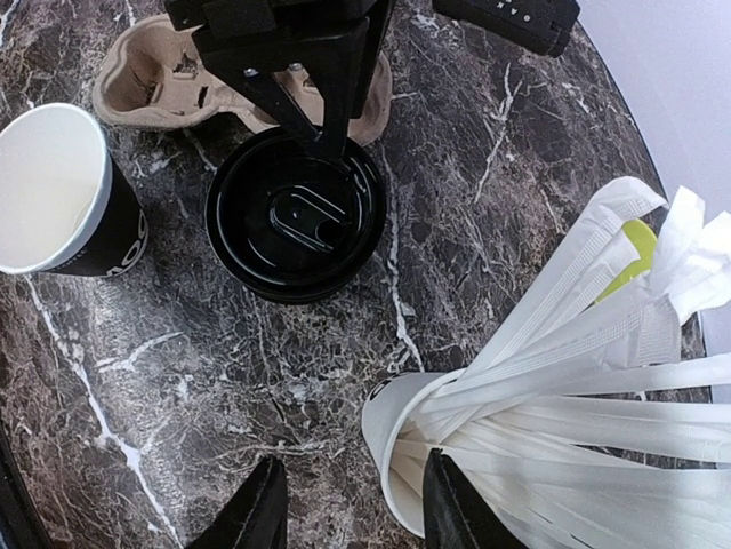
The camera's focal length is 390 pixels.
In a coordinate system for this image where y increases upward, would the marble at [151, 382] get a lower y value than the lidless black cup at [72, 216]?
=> Yes.
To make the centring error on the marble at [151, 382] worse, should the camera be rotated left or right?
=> Right.
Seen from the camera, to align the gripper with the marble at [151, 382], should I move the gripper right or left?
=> Left.
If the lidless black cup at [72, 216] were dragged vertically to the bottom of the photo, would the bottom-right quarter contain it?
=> No.
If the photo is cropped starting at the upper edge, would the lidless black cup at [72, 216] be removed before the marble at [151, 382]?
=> Yes.
